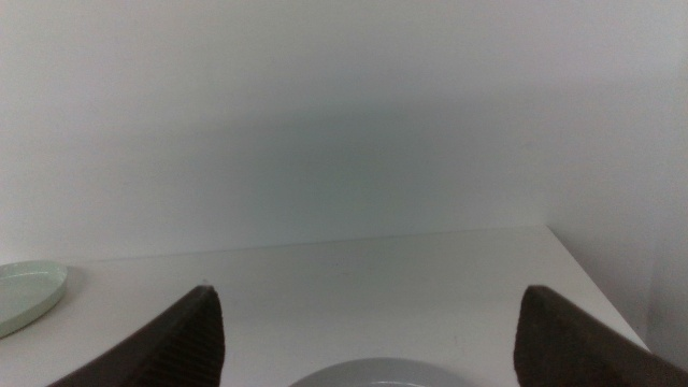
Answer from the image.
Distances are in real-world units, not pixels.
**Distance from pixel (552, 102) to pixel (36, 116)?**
25.6 in

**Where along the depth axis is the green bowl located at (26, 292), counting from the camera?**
24.6 in

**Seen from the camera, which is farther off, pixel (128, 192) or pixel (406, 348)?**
pixel (128, 192)

